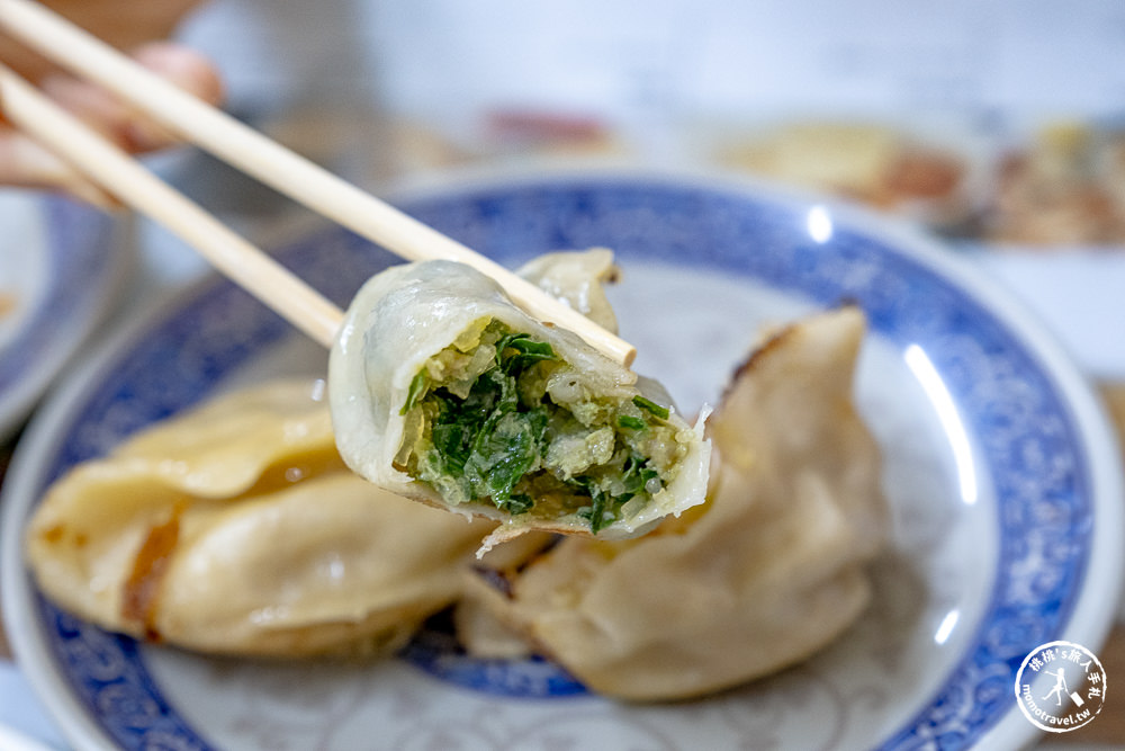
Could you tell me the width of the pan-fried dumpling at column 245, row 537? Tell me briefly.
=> About 47 mm.
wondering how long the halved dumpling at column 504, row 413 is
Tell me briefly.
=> Around 52 mm long.
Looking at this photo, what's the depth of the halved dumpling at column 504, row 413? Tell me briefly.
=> I'd estimate 203 mm.
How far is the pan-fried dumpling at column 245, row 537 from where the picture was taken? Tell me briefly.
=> Around 272 mm.
